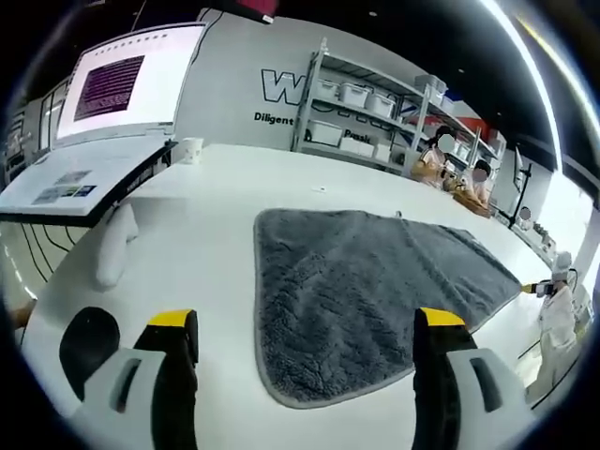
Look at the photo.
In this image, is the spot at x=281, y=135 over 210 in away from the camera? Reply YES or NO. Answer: NO.
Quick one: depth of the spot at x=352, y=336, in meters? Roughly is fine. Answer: 0.17 m or so.
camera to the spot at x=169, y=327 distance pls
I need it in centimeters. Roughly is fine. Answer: 7 cm from the camera.
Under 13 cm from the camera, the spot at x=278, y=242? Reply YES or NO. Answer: NO.
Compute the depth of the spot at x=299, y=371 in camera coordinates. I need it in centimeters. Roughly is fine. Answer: About 13 cm.
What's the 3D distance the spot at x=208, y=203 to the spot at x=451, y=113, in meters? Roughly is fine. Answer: 3.55 m
